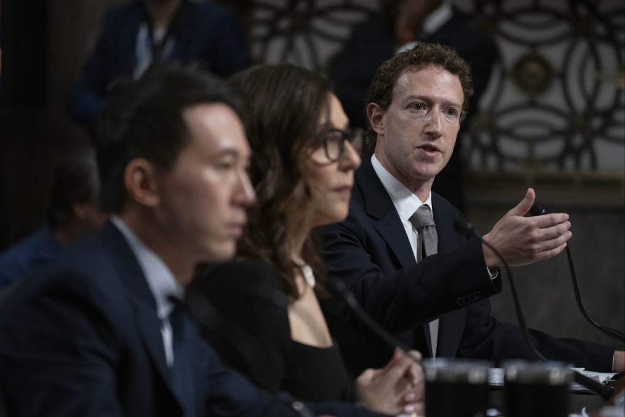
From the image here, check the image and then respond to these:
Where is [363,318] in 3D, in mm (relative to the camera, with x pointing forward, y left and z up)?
(3660, -89, -192)

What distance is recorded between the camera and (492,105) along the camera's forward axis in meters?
11.2

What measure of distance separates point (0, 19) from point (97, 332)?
8084 mm

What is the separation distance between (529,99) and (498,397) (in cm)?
688

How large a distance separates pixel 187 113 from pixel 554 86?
8.01m

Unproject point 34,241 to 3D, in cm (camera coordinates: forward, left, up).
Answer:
(840, 111, -13)

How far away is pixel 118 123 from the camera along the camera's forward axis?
340 centimetres

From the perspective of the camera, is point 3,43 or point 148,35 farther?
point 3,43

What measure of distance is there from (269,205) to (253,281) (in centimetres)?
27

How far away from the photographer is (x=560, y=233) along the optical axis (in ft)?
15.6

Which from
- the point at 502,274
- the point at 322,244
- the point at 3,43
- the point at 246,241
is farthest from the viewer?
the point at 3,43

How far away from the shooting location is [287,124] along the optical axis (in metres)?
4.10

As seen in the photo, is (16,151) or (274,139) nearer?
(274,139)

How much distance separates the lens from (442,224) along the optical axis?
19.0ft

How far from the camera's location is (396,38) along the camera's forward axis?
8898 mm

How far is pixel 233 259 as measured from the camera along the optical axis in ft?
13.0

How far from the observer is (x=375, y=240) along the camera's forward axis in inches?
215

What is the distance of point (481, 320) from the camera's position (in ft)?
19.0

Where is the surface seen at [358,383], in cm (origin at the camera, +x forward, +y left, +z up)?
(444, -10, -37)

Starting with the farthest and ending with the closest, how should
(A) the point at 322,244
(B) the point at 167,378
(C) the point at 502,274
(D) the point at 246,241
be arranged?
(C) the point at 502,274 > (A) the point at 322,244 > (D) the point at 246,241 > (B) the point at 167,378

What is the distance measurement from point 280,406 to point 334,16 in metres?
8.11

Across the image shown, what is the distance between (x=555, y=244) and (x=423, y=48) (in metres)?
1.27

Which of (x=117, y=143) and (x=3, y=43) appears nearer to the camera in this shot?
(x=117, y=143)
